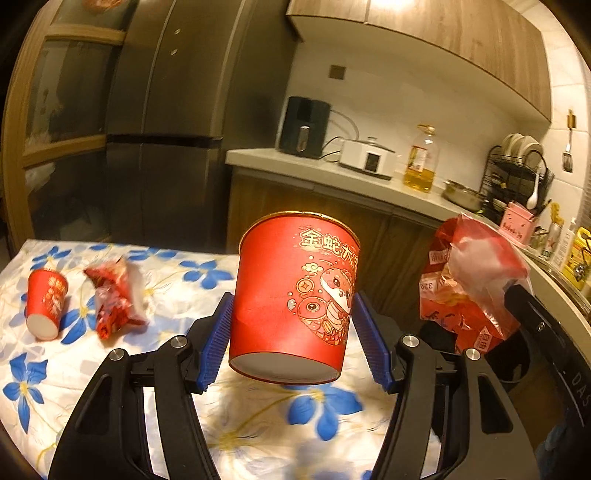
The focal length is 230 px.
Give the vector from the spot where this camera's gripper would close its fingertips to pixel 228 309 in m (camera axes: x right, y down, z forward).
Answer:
(-0.031, -0.002, -0.027)

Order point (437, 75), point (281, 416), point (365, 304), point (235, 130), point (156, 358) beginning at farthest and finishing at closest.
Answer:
point (437, 75), point (235, 130), point (281, 416), point (365, 304), point (156, 358)

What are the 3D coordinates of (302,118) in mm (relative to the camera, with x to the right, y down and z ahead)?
(39, -581, 965)

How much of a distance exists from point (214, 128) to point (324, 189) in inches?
17.15

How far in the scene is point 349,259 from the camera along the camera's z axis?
12.1 centimetres

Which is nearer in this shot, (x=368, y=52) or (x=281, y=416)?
(x=281, y=416)

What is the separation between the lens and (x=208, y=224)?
81.1 cm

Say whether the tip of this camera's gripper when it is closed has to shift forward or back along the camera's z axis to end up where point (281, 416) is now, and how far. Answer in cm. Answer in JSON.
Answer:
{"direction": "forward", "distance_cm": 4.7}

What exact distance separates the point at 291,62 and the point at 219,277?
4.190ft

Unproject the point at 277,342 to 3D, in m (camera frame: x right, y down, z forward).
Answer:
(-0.006, 0.038, 0.081)

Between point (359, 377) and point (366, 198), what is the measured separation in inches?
24.61

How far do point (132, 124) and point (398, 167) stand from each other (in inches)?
53.57

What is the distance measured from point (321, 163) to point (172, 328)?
2.840 feet

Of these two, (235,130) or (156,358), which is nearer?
(156,358)

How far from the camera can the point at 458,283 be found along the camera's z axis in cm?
12.2

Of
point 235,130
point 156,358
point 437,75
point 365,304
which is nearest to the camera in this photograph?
point 156,358

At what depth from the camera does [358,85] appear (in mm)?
1034

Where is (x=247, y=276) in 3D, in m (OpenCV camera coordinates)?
(-0.023, 0.018, 0.113)

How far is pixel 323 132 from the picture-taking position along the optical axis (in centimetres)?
103.1

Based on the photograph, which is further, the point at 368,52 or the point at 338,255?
the point at 368,52

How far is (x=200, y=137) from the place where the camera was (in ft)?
2.182

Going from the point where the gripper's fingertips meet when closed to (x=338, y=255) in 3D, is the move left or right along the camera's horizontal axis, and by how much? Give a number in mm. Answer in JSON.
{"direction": "right", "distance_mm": 23}

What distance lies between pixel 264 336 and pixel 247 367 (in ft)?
0.091

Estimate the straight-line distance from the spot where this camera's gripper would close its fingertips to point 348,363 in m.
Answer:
0.198

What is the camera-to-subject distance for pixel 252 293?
10.2 centimetres

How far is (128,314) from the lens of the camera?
195 mm

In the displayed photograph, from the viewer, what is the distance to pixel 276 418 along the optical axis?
0.173 meters
